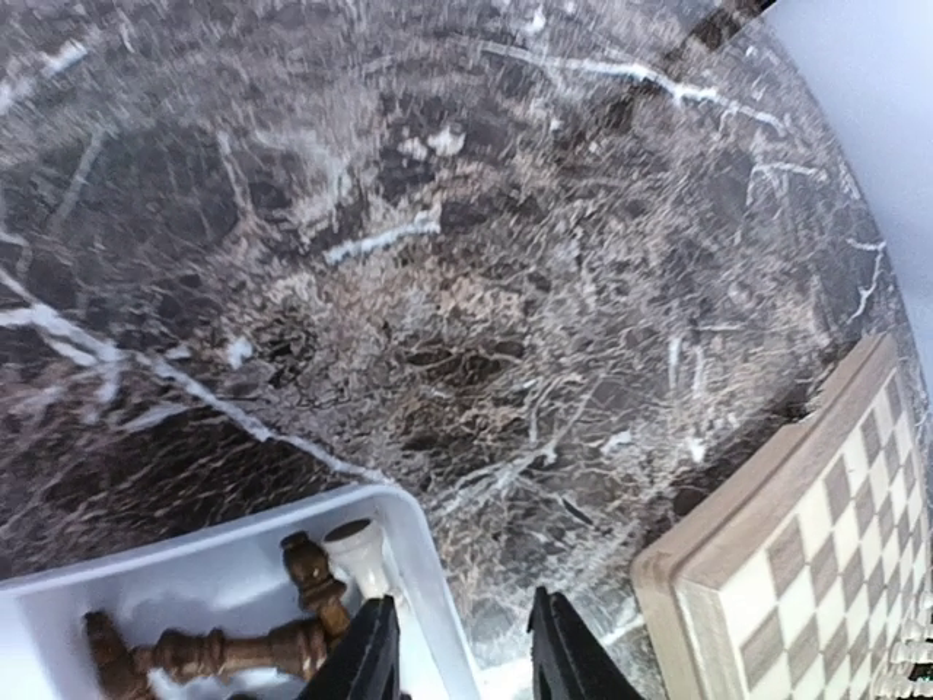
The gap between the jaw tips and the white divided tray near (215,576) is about 3 inches.
